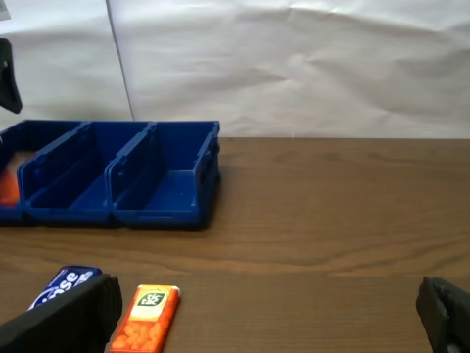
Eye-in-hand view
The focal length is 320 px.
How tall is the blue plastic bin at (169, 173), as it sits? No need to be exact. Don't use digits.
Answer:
Eight centimetres.
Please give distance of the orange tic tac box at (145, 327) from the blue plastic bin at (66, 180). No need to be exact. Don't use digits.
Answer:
Twenty-five centimetres.
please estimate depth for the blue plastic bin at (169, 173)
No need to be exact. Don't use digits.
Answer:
Forty-nine centimetres.
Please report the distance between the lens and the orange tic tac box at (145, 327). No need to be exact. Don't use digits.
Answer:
Twenty-six centimetres.
